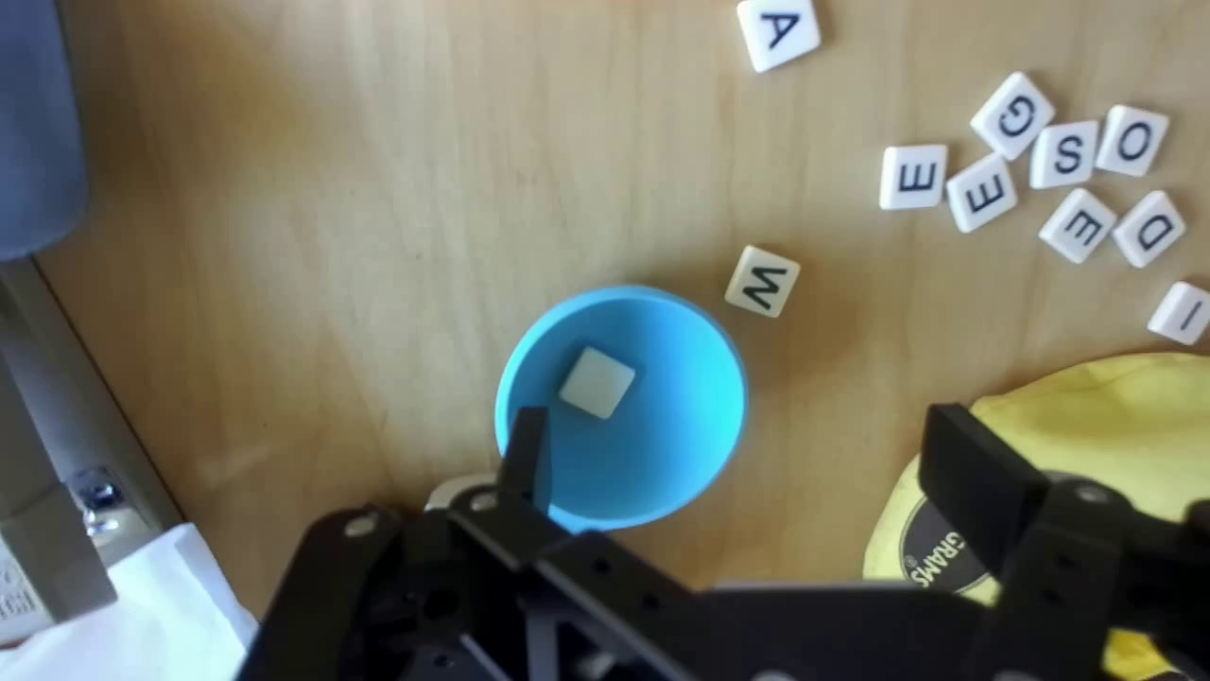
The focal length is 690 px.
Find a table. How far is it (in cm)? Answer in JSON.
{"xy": [321, 227], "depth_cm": 19.8}
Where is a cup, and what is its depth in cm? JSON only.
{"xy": [662, 416], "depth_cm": 21.7}
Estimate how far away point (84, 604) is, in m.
0.18
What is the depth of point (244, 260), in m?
0.20
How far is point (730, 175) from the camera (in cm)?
20.5
